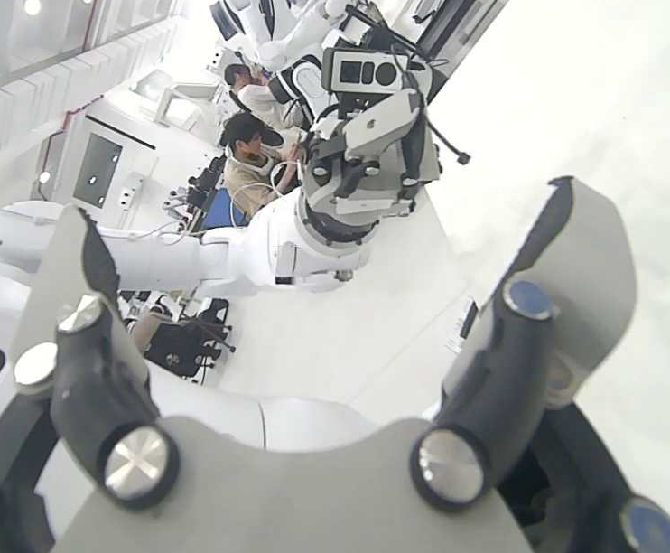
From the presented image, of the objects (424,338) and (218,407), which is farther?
(424,338)

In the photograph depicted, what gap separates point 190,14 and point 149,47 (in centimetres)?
65.4

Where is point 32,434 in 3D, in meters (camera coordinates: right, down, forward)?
(-0.057, 0.028, 0.085)

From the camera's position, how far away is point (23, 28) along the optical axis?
334.4cm

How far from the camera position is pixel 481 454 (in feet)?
0.232

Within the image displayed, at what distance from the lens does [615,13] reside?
0.332 meters

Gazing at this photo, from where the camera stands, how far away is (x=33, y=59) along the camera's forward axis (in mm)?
3687

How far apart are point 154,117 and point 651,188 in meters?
5.181

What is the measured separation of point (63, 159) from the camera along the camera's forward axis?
177.69 inches

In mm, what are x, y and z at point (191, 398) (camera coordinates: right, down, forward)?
(-155, 122, 474)

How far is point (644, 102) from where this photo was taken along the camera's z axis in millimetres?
292

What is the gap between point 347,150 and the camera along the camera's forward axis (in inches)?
8.76

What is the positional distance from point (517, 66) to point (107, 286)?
1.709 ft

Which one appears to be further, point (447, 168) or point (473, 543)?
point (447, 168)

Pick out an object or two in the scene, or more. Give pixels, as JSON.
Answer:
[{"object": "zip tie", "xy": [453, 145]}]

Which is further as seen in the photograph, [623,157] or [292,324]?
[292,324]

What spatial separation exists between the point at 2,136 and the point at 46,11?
1.317m

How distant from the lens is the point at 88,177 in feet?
15.275
